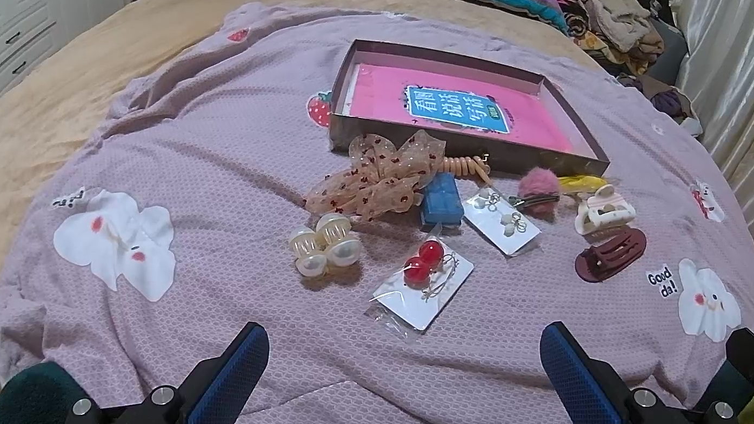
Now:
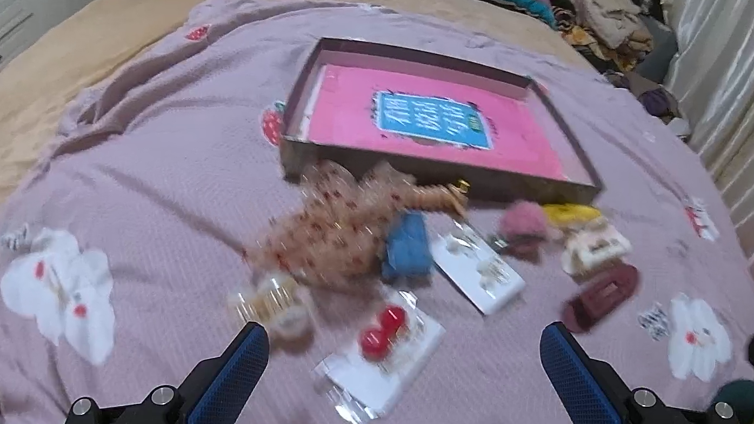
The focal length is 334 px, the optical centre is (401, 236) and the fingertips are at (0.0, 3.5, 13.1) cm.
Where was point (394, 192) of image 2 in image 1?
[431, 152]
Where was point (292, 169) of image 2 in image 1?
[340, 142]
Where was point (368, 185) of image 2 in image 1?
[410, 147]
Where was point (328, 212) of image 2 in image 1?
[374, 171]
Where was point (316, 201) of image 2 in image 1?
[363, 163]
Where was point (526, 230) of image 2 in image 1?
[541, 191]
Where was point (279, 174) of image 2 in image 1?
[328, 148]
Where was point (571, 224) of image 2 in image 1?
[581, 191]
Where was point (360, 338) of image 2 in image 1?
[403, 268]
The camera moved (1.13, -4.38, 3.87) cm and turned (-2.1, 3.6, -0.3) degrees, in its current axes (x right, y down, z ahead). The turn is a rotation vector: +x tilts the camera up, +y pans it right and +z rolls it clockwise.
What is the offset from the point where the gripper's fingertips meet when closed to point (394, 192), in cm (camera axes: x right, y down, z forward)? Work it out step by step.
In image 1: (431, 152)
Lens distortion: small
Corrected for the turn = (431, 152) rotated by (2.1, -3.6, 0.3) degrees = (411, 139)
Parallax in y = 139 - 192 = -53 px
Pixels from centre = 139 - 236 = -97 px
Depth = (focal length × move down - pixels from centre × move ahead) / parallax = (334 × (-4.38) - (-97) × 3.87) / (-53) = (-1462.92 - (-375.39)) / (-53) = -1087.53 / (-53) = 20.5 cm
Right of the camera = (x - centre x) × depth / focal length = (394 - 401) × 20.5 / 334 = -0.4 cm
Down from the camera = (y - centre y) × depth / focal length = (192 - 236) × 20.5 / 334 = -2.7 cm
Offset = (right, down, depth) - fingertips = (-0.4, -2.7, 20.5) - (0.0, 3.5, 13.1) = (-0.4, -6.2, 7.4) cm
If I closed now, would that point be between the fingertips? no
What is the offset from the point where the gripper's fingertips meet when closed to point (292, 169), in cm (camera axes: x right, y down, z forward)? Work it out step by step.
In image 1: (340, 142)
Lens distortion: small
Corrected for the turn = (340, 142) rotated by (2.1, -3.6, 0.3) degrees = (318, 127)
Parallax in y = 127 - 169 = -42 px
Pixels from centre = 127 - 236 = -109 px
Depth = (focal length × move down - pixels from centre × move ahead) / parallax = (334 × (-4.38) - (-109) × 3.87) / (-42) = (-1462.92 - (-421.83)) / (-42) = -1041.09 / (-42) = 24.8 cm
Right of the camera ≈ -8.5 cm
Down from the camera ≈ -5.2 cm
Offset = (right, down, depth) - fingertips = (-8.5, -5.2, 24.8) - (0.0, 3.5, 13.1) = (-8.5, -8.7, 11.7) cm
If I closed now, would that point be between the fingertips? no
